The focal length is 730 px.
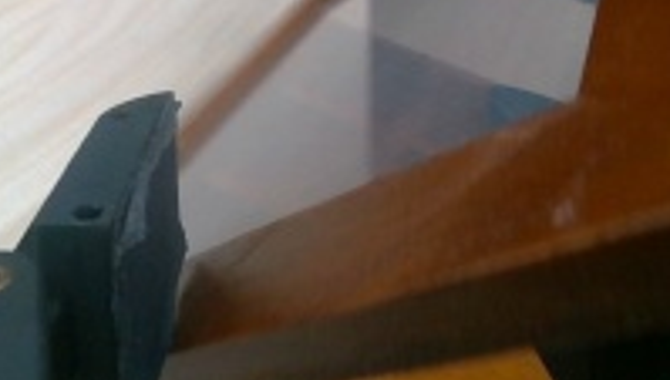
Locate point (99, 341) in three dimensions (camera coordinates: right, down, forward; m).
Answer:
(-0.025, 0.016, 0.078)

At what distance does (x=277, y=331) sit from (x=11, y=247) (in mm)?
230

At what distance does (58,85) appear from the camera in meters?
0.354

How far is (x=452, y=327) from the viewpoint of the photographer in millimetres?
72

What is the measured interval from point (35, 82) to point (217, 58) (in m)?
0.100

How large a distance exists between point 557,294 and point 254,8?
40.9cm

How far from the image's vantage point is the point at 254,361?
0.292ft

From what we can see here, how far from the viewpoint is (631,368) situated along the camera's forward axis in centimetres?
8.0

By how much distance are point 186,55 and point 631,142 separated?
355mm

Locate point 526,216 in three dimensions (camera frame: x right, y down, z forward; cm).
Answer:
(1.7, 0.2, 6.8)

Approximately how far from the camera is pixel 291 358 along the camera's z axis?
0.086 metres

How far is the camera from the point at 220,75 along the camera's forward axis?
1.281 feet

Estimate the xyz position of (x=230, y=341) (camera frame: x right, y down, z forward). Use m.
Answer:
(-0.013, 0.018, 0.089)

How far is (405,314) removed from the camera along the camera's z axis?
0.240 ft

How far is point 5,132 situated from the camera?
1.061 ft

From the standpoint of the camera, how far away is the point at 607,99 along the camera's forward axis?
0.076m

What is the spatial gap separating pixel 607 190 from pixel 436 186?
0.024 metres
